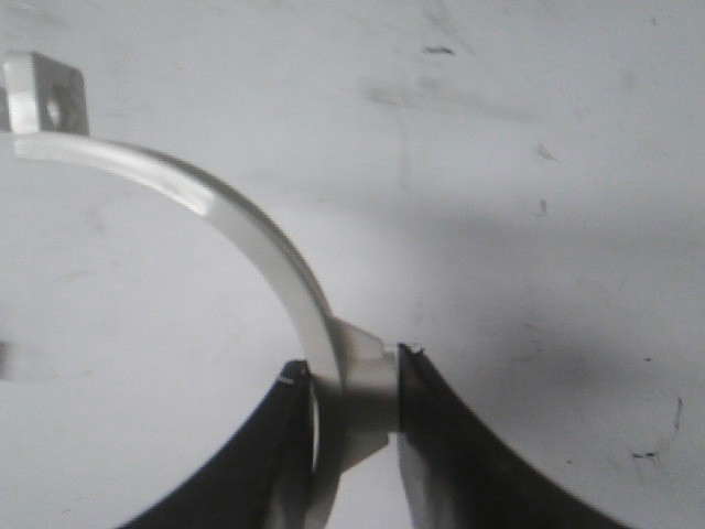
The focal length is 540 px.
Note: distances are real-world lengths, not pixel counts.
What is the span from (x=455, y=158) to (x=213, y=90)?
127 millimetres

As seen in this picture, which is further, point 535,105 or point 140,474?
point 140,474

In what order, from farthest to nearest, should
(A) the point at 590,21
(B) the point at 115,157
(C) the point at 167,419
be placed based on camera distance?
(C) the point at 167,419 > (A) the point at 590,21 > (B) the point at 115,157

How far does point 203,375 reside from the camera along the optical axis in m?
0.281

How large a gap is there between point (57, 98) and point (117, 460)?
0.229 meters

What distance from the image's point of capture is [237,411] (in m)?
0.281

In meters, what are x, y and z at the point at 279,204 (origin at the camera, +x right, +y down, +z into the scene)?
(-0.035, -0.024, 0.276)

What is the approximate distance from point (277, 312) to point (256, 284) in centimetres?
1.8

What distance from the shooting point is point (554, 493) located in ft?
0.218

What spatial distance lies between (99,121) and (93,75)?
2.4cm

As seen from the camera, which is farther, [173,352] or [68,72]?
[173,352]

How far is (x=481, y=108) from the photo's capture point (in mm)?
267

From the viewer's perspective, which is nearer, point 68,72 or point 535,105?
point 68,72

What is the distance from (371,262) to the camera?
0.896 ft

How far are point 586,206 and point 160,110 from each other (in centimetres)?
21.8

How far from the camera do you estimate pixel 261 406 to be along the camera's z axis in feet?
0.303

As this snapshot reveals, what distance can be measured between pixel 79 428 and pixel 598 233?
0.282 meters

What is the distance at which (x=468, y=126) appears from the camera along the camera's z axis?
0.268 m

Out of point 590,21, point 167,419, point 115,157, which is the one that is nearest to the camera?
point 115,157

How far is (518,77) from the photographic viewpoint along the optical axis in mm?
265

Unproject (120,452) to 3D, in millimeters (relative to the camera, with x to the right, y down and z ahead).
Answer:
(-119, 105, 286)

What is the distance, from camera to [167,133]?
27.9cm

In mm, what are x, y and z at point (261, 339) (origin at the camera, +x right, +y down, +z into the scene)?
(-45, 45, 279)
